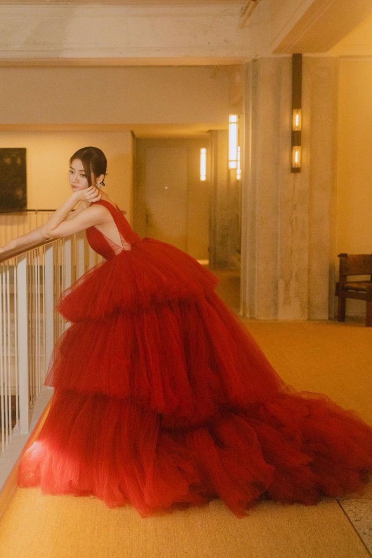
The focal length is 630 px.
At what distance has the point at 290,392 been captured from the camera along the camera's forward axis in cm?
327

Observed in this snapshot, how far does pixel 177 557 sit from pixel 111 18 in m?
5.59

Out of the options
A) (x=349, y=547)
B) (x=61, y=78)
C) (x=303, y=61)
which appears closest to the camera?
(x=349, y=547)

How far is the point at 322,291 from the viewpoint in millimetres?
6645

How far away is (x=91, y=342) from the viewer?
2.70 metres

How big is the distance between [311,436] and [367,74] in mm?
4979

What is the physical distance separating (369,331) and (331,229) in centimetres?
116

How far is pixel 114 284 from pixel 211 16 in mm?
4532

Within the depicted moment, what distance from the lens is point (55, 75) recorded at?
9789 mm

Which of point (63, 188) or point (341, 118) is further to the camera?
point (63, 188)

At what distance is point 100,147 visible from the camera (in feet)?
38.2

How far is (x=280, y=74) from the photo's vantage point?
20.9 ft

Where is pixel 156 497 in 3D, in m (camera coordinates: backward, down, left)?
(-2.28, 0.79, 0.11)

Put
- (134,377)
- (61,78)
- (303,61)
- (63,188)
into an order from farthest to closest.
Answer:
(63,188) > (61,78) > (303,61) > (134,377)

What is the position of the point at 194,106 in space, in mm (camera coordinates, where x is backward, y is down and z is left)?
(-10078, -2757, -138)

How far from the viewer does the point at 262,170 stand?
6492 millimetres

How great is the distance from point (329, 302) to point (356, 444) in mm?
4151

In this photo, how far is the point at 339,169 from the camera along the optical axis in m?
6.71

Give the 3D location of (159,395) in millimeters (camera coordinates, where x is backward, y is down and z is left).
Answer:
(-2527, 467, 107)

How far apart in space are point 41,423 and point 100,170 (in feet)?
4.45

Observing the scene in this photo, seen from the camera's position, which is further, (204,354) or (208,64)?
(208,64)

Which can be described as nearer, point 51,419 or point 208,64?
point 51,419

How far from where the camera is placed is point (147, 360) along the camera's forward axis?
2613mm
